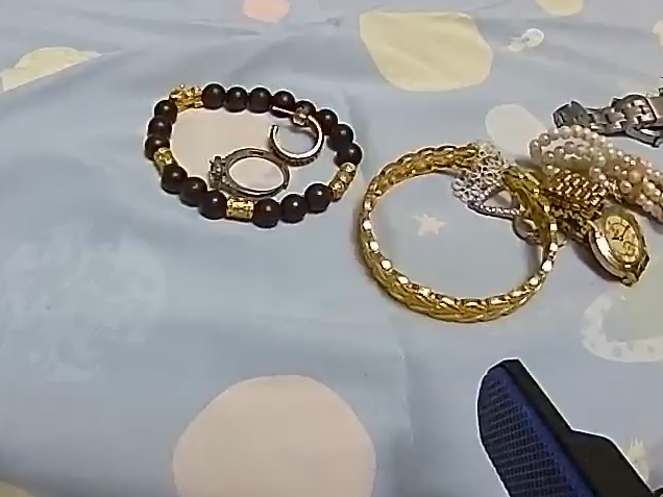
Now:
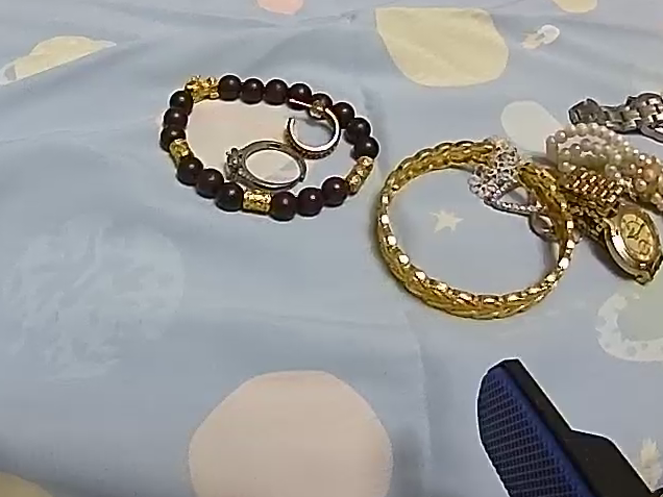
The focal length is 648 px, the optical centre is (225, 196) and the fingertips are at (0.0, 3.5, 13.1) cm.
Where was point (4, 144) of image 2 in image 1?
out of view
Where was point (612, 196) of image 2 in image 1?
[596, 198]
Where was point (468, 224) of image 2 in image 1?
[451, 228]
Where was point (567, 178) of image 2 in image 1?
[551, 181]
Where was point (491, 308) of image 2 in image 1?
[474, 312]
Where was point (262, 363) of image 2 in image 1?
[246, 367]
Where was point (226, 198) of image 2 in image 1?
[210, 206]
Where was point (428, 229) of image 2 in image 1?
[411, 233]
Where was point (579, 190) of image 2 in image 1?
[562, 192]
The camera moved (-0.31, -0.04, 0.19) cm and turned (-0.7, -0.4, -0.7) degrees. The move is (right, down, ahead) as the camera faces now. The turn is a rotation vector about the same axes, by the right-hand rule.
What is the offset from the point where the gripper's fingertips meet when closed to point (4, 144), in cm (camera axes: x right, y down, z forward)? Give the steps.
In image 1: out of view, so can't triangulate
Estimated depth ≈ 19.9 cm
Right of the camera ≈ -7.1 cm
Down from the camera ≈ -1.7 cm
From the fingertips = (right, down, depth) - fingertips = (-7.1, -1.7, 19.9) - (0.0, 3.5, 13.1) = (-7.1, -5.2, 6.8) cm
If I closed now, would that point be between the fingertips? no
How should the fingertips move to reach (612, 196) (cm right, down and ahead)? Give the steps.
In image 1: (596, 198)
Lens distortion: too large to triangulate
Estimated depth ≈ 16.9 cm
Right of the camera ≈ 11.6 cm
Down from the camera ≈ 0.0 cm
From the fingertips = (right, down, depth) - fingertips = (11.6, 0.0, 16.9) - (0.0, 3.5, 13.1) = (11.6, -3.5, 3.8) cm
If I closed now, would that point be between the fingertips? no
